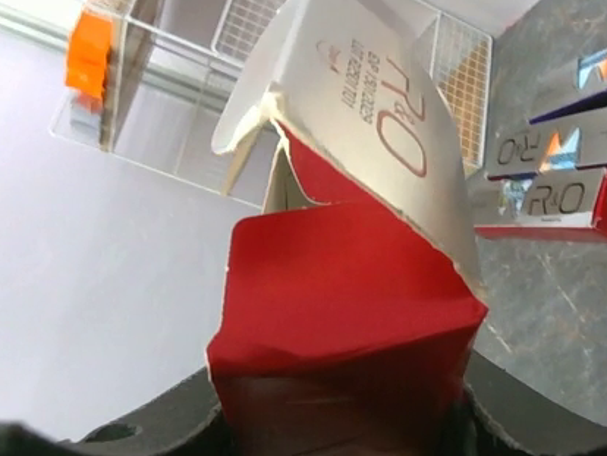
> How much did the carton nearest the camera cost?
The photo can't tell us that.
> Seen from the camera, which is farther off, pixel (x=516, y=170) or pixel (x=340, y=123)?
pixel (x=516, y=170)
> Pixel (x=515, y=301) is it farther from camera than the crumpled red carton at (x=345, y=313)?
yes
> Pixel (x=455, y=406) — depth? (Unit: cm) Just the number.
8.6
> Can you tell how far pixel (x=104, y=228) is from the camera? (Unit: cm) Just the number.
88.2
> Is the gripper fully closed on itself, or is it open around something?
It is open around a carton, which sits between its dark fingers.
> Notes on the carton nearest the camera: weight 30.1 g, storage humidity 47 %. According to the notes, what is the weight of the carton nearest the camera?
30.1 g
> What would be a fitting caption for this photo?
A torn red and silver carton is held up close to the camera, with similar boxes lying on a grey surface nearby.
